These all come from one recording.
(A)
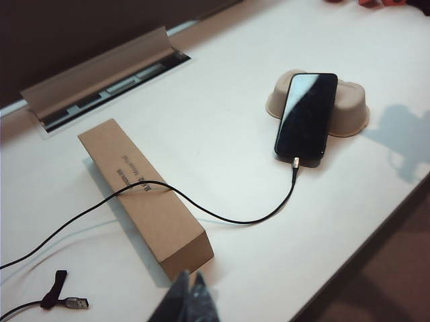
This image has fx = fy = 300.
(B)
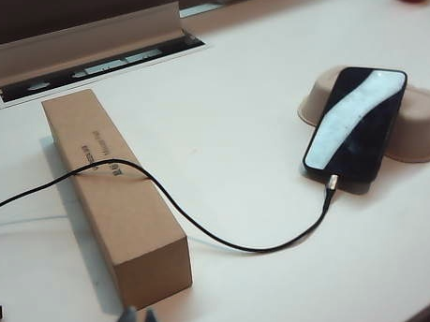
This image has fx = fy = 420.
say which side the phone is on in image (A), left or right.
right

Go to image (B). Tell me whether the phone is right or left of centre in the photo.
right

